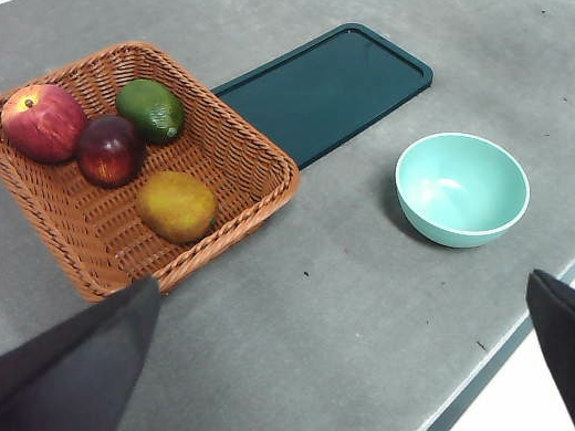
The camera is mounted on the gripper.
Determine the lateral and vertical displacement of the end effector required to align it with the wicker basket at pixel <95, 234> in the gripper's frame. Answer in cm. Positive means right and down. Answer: -22.7, +14.6
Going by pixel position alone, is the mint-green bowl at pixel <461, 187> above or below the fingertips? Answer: above
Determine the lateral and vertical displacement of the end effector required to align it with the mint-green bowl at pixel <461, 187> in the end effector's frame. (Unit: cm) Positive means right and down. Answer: +11.6, +12.7
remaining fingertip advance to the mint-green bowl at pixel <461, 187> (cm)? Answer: 36.4
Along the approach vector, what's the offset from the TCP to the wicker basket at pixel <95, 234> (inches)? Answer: 11.8
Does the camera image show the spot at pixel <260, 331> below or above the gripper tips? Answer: below
